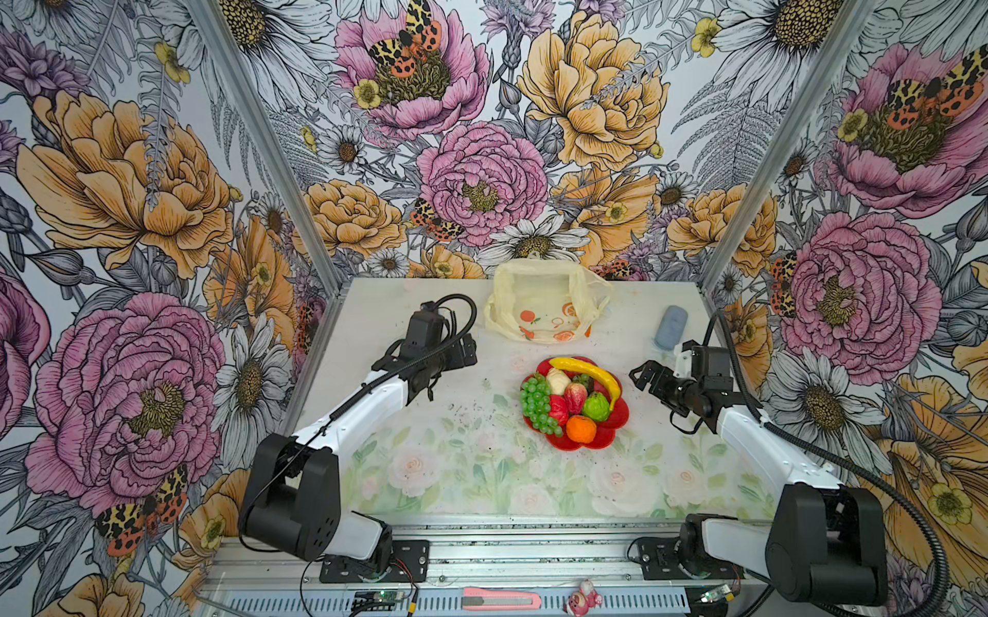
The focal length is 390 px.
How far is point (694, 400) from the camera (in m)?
0.671
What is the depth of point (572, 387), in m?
0.899
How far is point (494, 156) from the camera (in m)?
0.961
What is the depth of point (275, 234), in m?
0.965
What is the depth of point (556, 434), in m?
0.877
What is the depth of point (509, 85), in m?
0.845
